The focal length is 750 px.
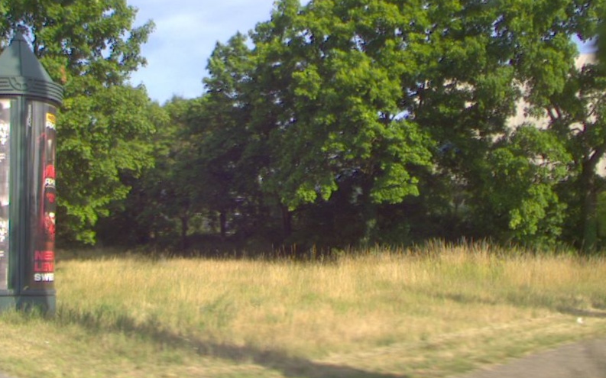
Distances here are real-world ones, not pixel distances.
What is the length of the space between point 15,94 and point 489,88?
1866 cm

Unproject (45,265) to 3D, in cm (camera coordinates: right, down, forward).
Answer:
(-487, 137, 1366)

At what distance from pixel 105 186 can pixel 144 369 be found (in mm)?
14963

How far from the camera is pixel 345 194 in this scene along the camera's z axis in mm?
38232

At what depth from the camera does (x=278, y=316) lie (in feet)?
37.3

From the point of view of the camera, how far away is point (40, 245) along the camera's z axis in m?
13.6

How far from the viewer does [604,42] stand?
5.72 meters

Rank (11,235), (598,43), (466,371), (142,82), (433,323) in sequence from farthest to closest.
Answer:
1. (142,82)
2. (11,235)
3. (433,323)
4. (466,371)
5. (598,43)

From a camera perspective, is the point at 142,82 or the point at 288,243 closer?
the point at 142,82

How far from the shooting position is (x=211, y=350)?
8.82 m

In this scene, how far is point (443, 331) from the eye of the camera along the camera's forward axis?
36.4ft

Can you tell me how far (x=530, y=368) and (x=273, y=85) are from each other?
28206mm

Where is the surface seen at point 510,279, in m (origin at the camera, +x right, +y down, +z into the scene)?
(5.28, 2.30, 20.15)

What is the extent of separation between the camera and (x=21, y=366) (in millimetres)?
8390

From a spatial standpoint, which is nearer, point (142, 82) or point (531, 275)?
point (531, 275)

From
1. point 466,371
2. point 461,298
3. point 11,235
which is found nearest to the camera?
point 466,371

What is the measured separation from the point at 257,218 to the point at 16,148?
37.3 metres

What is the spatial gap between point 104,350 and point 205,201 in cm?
3883

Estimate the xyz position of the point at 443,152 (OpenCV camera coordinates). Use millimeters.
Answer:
(5968, -1482, 33685)

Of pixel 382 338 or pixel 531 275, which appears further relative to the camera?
pixel 531 275

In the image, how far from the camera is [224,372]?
7982 millimetres

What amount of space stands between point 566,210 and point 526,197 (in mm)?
3448

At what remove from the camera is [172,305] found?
12.7m
